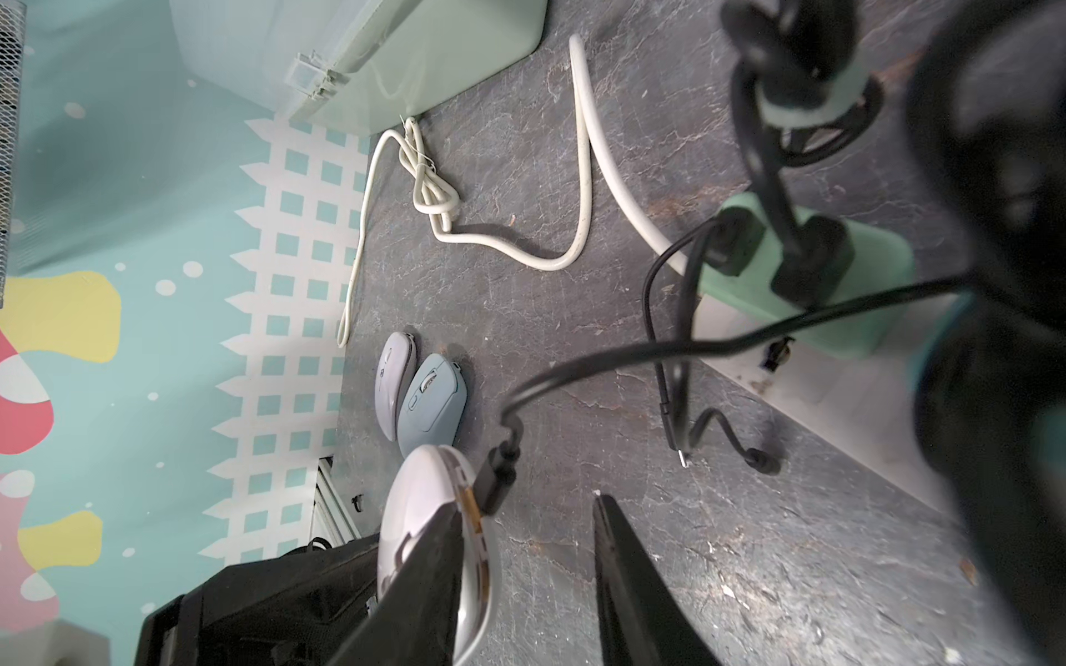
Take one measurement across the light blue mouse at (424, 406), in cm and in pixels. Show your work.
Actual span ≈ 5.3 cm
Endpoints: (404, 400), (460, 417)
Span in the image = √((460 - 404)² + (417 - 400)²) = 59 px
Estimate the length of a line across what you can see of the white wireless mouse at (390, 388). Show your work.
Actual span ≈ 10.5 cm
Endpoints: (380, 426), (405, 333)
Span in the image = √((405 - 380)² + (426 - 333)²) = 96 px
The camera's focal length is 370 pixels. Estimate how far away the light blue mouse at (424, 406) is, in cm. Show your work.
Depth = focal length × actual span / span in the image = 370 × 5.3 / 59 = 33.2 cm
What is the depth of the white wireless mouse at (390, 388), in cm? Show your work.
Depth = focal length × actual span / span in the image = 370 × 10.5 / 96 = 40.5 cm
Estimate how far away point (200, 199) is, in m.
0.514
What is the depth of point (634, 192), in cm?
21.0
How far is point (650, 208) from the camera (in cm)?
20.2
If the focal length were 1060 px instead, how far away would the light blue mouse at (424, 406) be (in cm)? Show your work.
Depth = focal length × actual span / span in the image = 1060 × 5.3 / 59 = 95.2 cm
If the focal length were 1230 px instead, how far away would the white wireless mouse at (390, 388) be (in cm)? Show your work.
Depth = focal length × actual span / span in the image = 1230 × 10.5 / 96 = 134.5 cm
